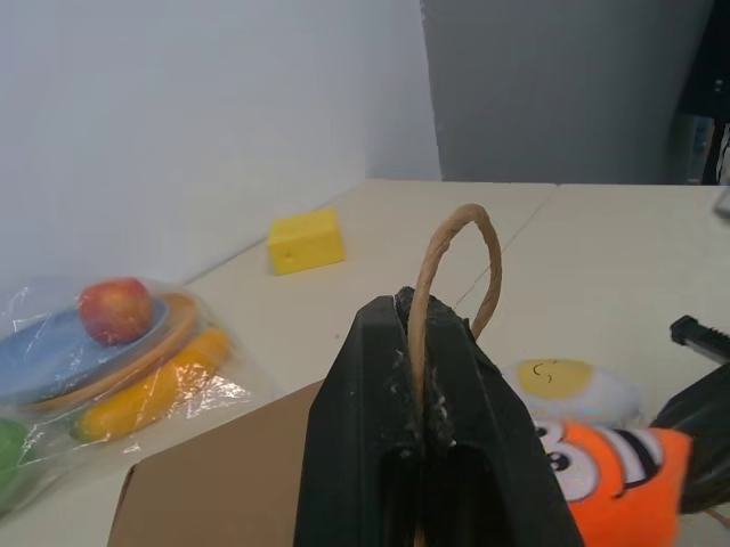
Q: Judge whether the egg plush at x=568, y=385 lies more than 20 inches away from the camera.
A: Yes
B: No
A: B: No
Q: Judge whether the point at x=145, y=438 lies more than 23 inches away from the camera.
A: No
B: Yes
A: A: No
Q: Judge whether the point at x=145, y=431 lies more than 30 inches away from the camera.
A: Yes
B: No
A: B: No
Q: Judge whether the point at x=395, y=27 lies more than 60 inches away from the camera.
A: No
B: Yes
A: A: No
